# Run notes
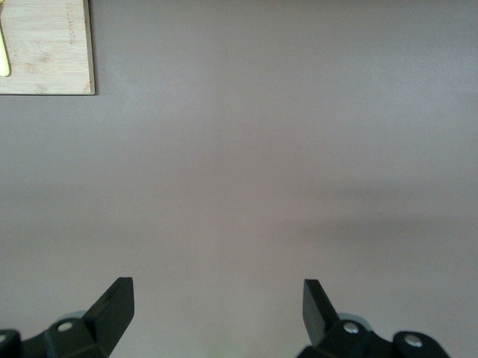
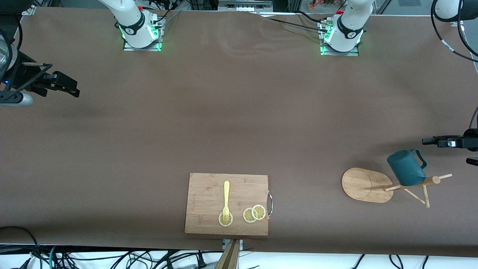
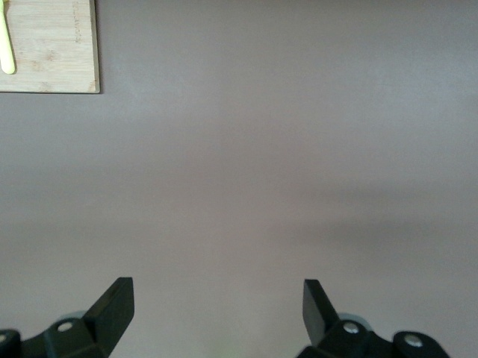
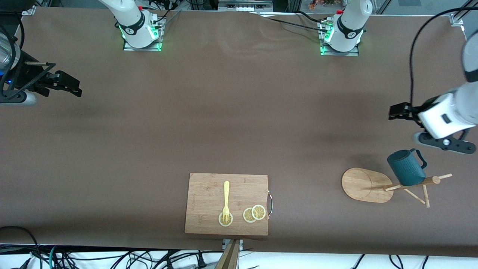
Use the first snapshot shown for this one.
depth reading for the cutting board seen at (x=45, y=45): 53.6 cm
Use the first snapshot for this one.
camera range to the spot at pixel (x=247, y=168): 57.7 cm
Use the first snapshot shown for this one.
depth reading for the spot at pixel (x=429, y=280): 61.2 cm
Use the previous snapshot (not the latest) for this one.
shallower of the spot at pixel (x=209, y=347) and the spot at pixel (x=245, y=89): the spot at pixel (x=245, y=89)
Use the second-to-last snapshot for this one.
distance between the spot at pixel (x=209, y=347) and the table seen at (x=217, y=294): 13.5 cm
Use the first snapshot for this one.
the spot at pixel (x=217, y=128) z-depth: 56.3 cm
